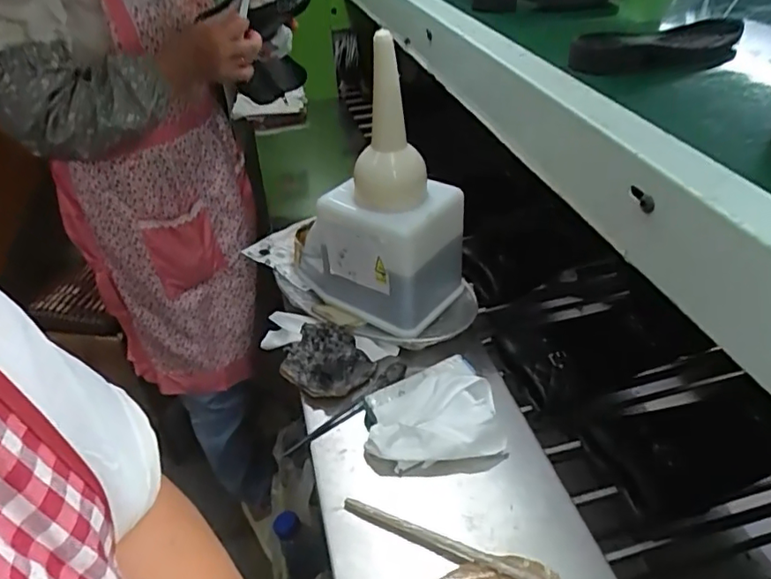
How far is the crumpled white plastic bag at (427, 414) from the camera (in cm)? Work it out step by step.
Edge pixels: (365, 445), (495, 407)
Physical span ≈ 15.3 cm
Span in the image = √((495 - 365)² + (445 - 407)²) = 135 px
Focal length ≈ 570 px
Distance = focal length · physical span / span in the image = 570 · 15.3 / 135 = 64.6 cm
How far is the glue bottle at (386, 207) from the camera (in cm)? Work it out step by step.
Edge pixels: (392, 38), (311, 281)
Physical span ≈ 32.8 cm
Span in the image = √((392 - 311)² + (281 - 38)²) = 256 px
Distance = focal length · physical span / span in the image = 570 · 32.8 / 256 = 73.0 cm
